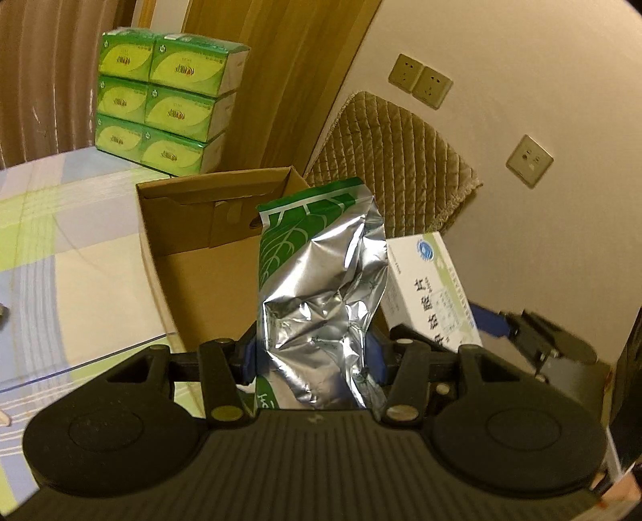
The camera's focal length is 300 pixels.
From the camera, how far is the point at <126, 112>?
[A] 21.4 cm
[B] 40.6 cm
B
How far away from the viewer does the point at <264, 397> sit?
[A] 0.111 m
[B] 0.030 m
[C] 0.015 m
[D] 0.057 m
A
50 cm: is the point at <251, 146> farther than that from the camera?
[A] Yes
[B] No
A
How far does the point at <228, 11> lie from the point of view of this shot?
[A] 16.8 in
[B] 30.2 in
A
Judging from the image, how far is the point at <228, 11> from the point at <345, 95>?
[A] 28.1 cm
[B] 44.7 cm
B
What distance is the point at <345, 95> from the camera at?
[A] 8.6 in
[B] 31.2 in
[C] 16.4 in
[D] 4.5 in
B
